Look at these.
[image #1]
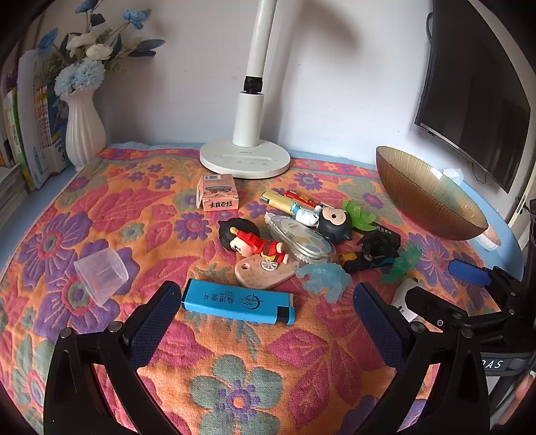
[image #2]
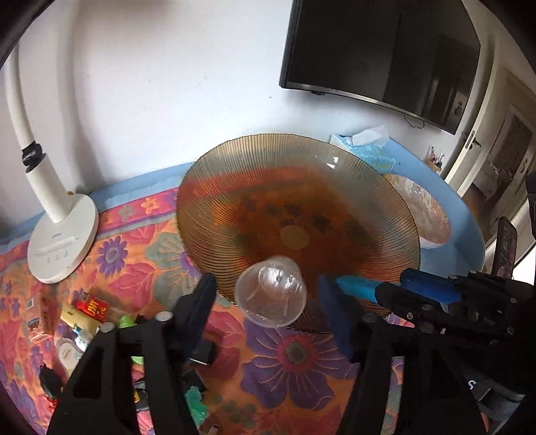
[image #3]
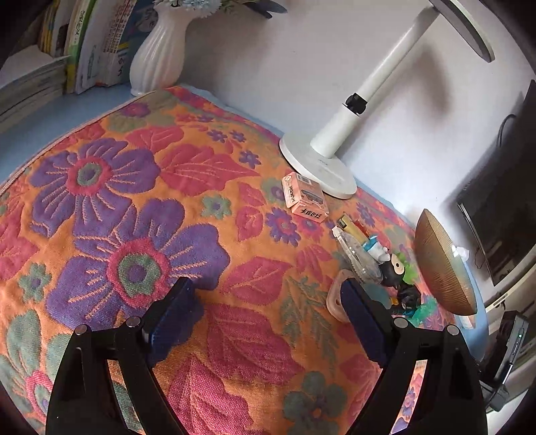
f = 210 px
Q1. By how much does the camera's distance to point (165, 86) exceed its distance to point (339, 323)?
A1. Something like 3.8 inches.

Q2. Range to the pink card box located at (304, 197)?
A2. Close to 8.4 inches.

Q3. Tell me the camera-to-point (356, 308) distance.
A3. 3.5 inches from the camera.

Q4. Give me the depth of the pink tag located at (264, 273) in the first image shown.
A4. That's 6.5 inches.

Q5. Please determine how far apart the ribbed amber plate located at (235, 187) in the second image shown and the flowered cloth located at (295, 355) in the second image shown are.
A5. The distance is about 8.6 inches.

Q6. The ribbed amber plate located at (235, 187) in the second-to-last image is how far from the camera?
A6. Around 11.0 inches.

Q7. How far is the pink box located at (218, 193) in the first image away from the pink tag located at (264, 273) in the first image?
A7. I'd say 4.3 inches.

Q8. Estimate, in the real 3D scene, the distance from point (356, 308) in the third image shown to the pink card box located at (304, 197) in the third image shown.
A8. The distance is about 5.7 inches.

